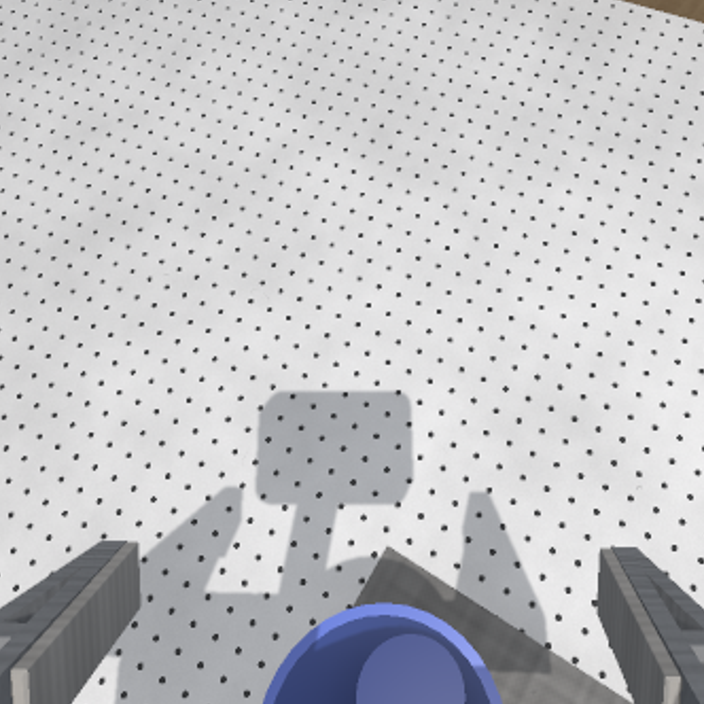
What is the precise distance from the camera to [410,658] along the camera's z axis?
259 mm

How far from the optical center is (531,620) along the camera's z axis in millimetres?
260

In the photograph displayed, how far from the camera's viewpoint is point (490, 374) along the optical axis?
0.294 m

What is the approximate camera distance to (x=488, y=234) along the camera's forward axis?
1.038 ft

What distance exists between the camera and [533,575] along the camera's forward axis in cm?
26.4
